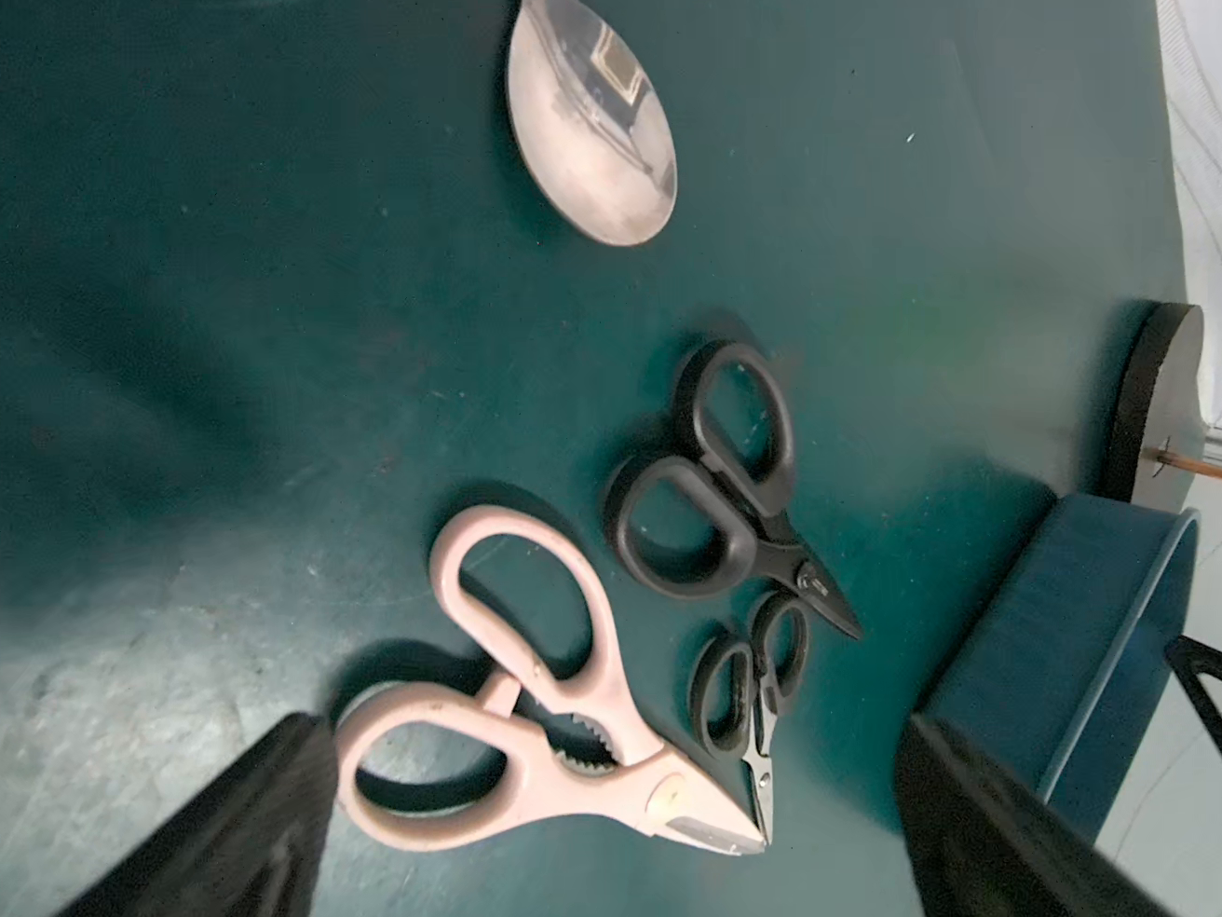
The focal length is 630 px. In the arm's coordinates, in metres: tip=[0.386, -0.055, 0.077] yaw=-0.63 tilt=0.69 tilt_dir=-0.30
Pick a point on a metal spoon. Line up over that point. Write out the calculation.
Metal spoon: at (595, 130)
Spot straight below the gripper: (454, 584)
Error right in the picture ≈ 0.032 m
Error up in the picture ≈ 0.090 m
Picture right, in the arm's axes = (cos(yaw), sin(yaw)) = (cos(-0.63), sin(-0.63)) = (0.808, -0.589)
Picture up, in the arm's axes = (-sin(yaw), cos(yaw)) = (0.589, 0.808)
Move = error right * picture right + error up * picture up = 0.032 * (0.808, -0.589) + 0.090 * (0.589, 0.808) = (0.079, 0.054) m
Target = tip + move = (0.386, -0.055) + (0.079, 0.054) = (0.465, -0.001) m
Distance to move = sqrt(0.079^2 + 0.054^2) = 0.096 m
Lined up to begin with (within 0.02 m)? 0.096 >= 0.02, so no
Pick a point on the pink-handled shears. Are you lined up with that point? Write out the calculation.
Pink-handled shears: at (536, 713)
Spot straight below the gripper: (454, 584)
Error right in the picture ≈ 0.023 m
Error up in the picture ≈ -0.048 m
Picture right, in the arm's axes = (cos(yaw), sin(yaw)) = (cos(-0.63), sin(-0.63)) = (0.808, -0.589)
Picture up, in the arm's axes = (-sin(yaw), cos(yaw)) = (0.589, 0.808)
Move = error right * picture right + error up * picture up = 0.023 * (0.808, -0.589) + (-0.048) * (0.589, 0.808) = (-0.010, -0.052) m
Target = tip + move = (0.386, -0.055) + (-0.010, -0.052) = (0.376, -0.107) m
Distance to move = sqrt((-0.010)^2 + (-0.052)^2) = 0.053 m
Lined up (within 0.02 m)? 0.053 >= 0.02, so no
